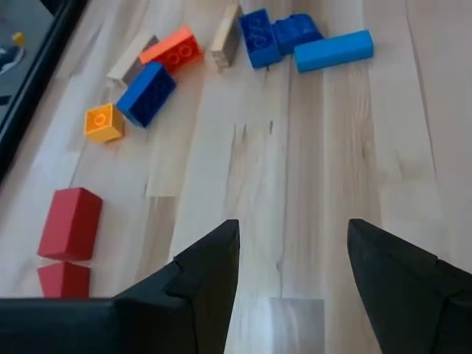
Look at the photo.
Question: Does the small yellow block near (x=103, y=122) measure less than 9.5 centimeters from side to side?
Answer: yes

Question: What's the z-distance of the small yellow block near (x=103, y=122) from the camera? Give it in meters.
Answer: 0.333

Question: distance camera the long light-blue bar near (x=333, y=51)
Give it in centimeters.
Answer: 31.4

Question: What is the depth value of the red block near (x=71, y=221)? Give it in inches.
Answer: 10.8

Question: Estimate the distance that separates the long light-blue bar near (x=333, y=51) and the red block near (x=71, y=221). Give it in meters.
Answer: 0.291

